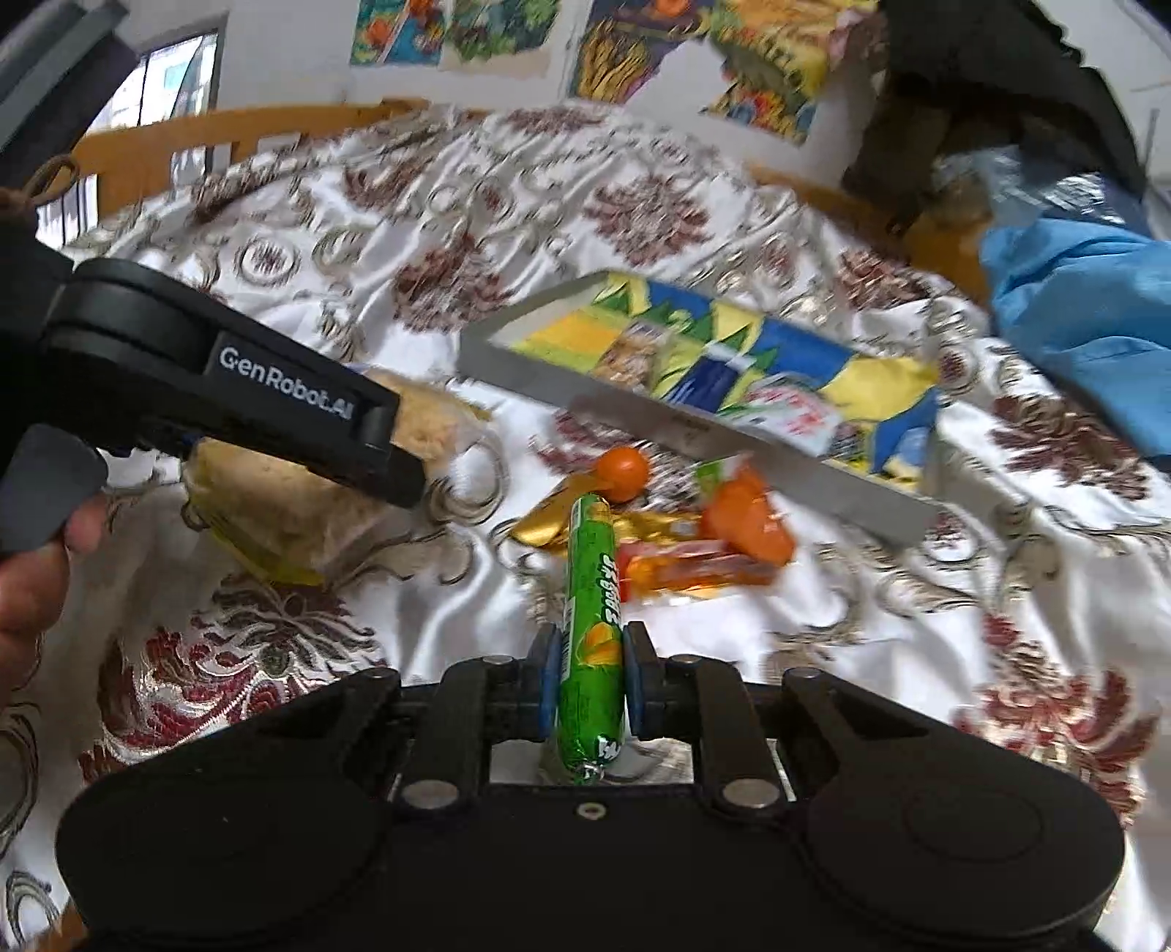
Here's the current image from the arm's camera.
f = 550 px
What width must the gripper clear to close on the orange ball? Use inches. No need to be exact. Answer in JSON. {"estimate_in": 1}
Depth of the orange ball from the viewer? Use inches. No need to be exact. Answer in JSON. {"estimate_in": 12}
